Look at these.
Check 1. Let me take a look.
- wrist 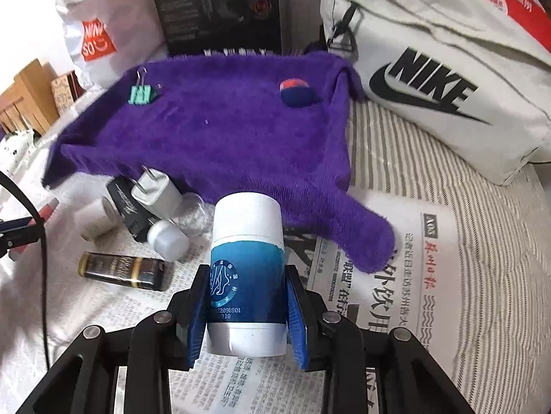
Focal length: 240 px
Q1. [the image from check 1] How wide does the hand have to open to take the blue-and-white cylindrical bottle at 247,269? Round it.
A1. Around 3 cm

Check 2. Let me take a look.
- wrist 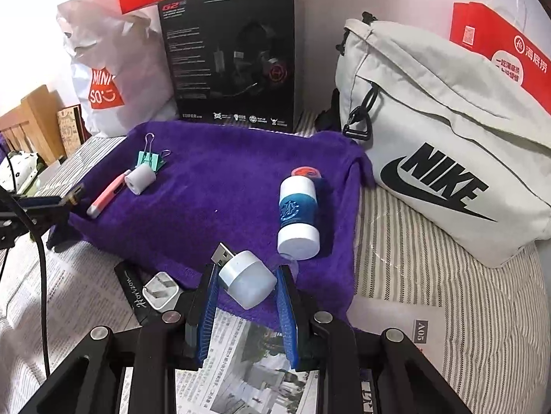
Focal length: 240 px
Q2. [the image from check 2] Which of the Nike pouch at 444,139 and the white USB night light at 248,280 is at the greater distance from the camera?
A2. The Nike pouch

